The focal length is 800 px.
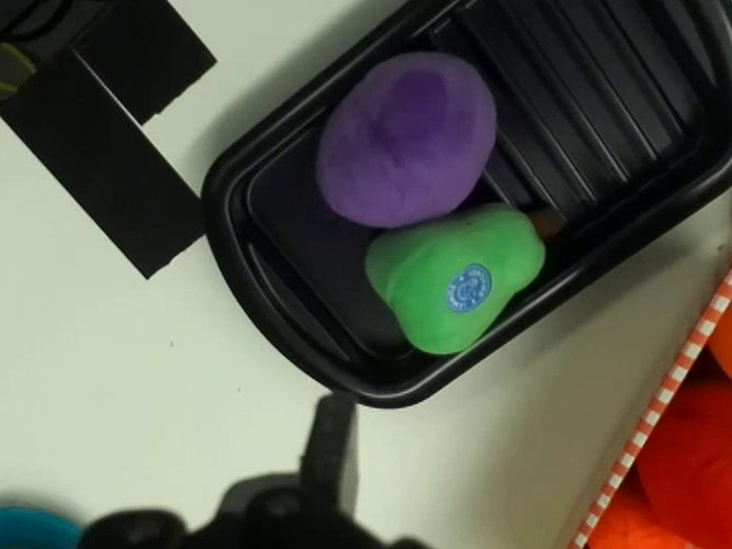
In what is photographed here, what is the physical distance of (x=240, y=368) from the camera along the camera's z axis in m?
0.43

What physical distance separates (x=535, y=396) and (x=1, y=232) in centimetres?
28.8

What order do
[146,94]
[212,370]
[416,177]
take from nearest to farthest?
[416,177] → [146,94] → [212,370]

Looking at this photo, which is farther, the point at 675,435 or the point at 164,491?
the point at 164,491

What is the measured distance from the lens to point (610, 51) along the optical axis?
0.37m

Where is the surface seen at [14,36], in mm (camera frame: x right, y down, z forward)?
(-192, -130, 464)

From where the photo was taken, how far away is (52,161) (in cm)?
41.1

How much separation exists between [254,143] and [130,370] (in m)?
0.15

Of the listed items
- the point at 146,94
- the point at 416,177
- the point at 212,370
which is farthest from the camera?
the point at 212,370

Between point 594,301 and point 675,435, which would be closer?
point 675,435

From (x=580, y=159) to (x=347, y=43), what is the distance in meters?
0.12

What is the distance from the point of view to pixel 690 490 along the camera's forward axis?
339 millimetres

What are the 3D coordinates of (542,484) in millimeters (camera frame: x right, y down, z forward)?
(99, 118, 440)

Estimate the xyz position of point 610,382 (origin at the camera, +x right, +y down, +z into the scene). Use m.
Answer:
(0.131, 0.058, 0.421)

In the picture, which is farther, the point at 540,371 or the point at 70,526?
the point at 70,526

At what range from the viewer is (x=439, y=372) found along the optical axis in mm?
396

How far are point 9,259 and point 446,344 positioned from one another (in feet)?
0.76

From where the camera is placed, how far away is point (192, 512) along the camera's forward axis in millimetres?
459

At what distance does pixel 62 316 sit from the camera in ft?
1.42

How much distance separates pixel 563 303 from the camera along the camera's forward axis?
0.38 m

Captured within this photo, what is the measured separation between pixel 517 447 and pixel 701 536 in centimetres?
11.3

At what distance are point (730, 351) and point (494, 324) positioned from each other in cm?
10.7

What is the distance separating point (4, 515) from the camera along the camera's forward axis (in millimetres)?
455
